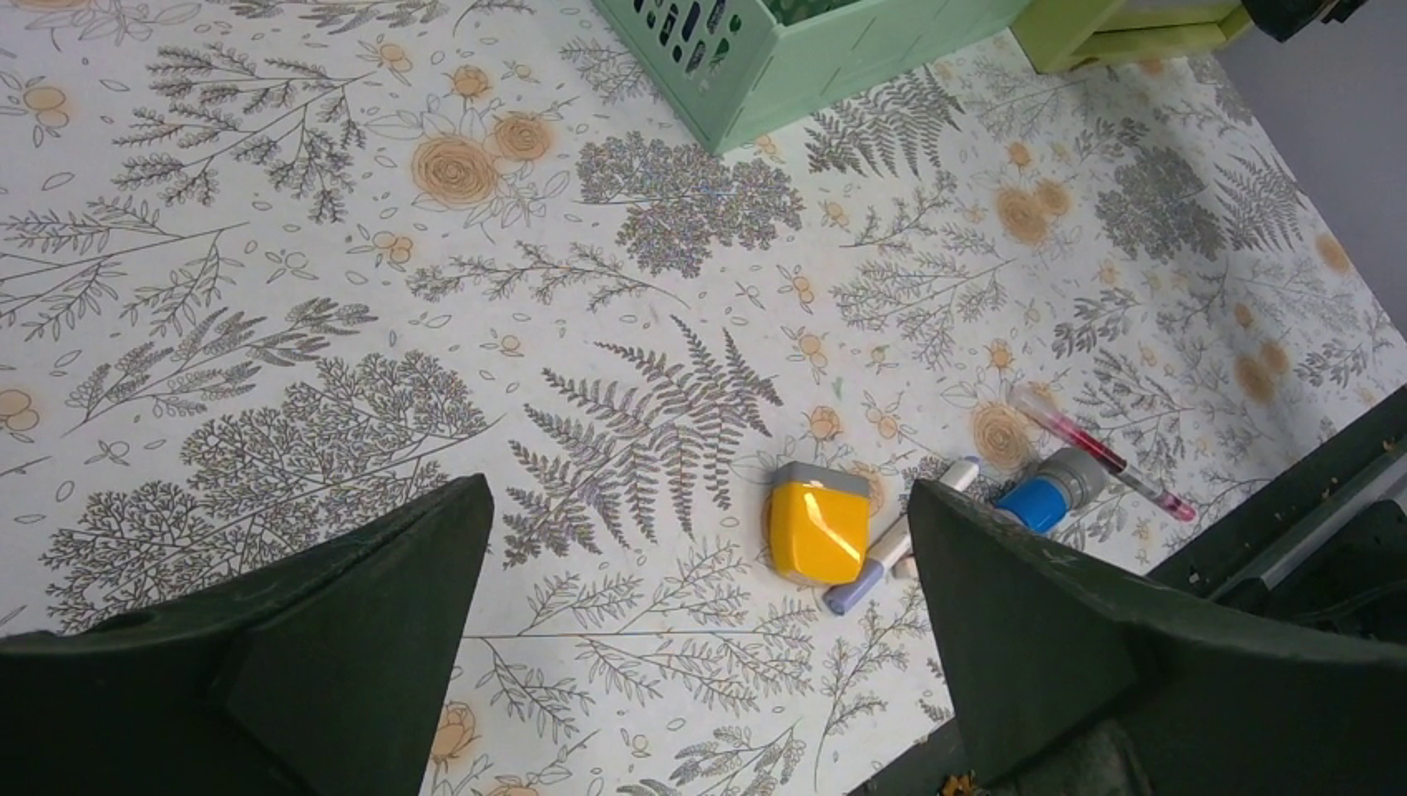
Is the yellow eraser less than 7 centimeters in width? yes
Considering only horizontal position, should the blue cap located at (1032, 501) be moved right or left to be centred in the frame? left
Seen from the wrist camera, is moving the blue cap located at (1032, 501) toward the yellow eraser a move to the right or to the left? left
